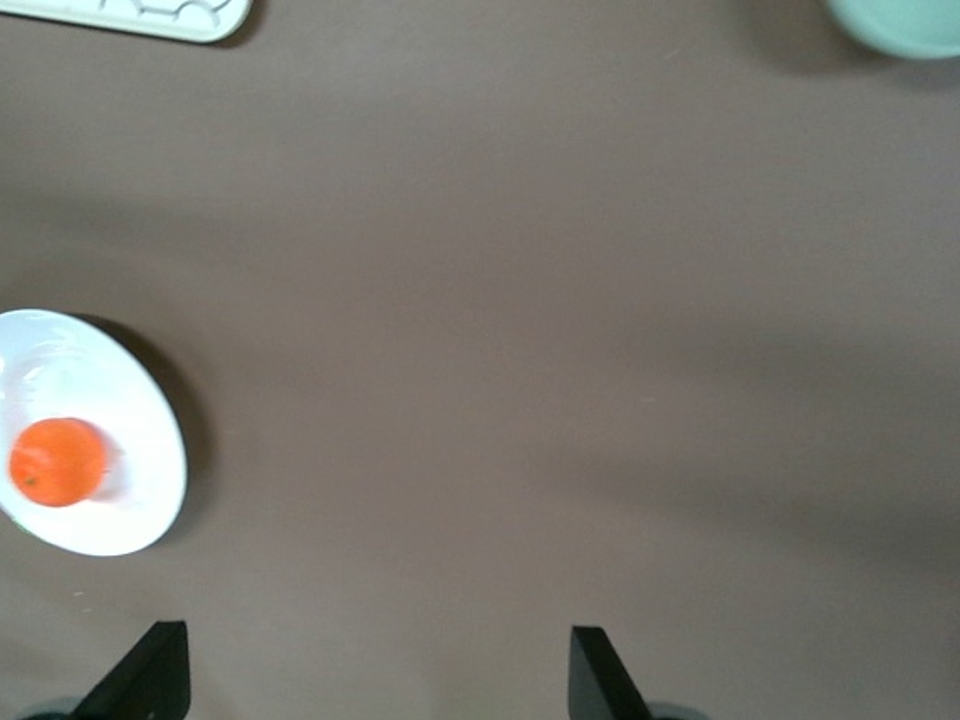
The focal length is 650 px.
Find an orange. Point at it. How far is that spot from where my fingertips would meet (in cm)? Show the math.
Where the fingertips would meet: at (384, 641), depth ≈ 16.4 cm
Orange: at (59, 453), depth ≈ 52.5 cm
Ahead = object depth - fingertip depth = 52.5 - 16.4 = 36.1 cm
Right of the fingertips ≈ -28.8 cm
Down from the fingertips ≈ -2.0 cm
Total distance = √(ahead² + right² + down²) = √(36.1² + (-28.8)² + (-2.0)²) = 46.2 cm
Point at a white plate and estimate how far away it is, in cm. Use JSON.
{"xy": [29, 368], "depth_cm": 54.6}
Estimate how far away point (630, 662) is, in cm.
52.7
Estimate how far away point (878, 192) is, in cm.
37.4
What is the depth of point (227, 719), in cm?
66.2
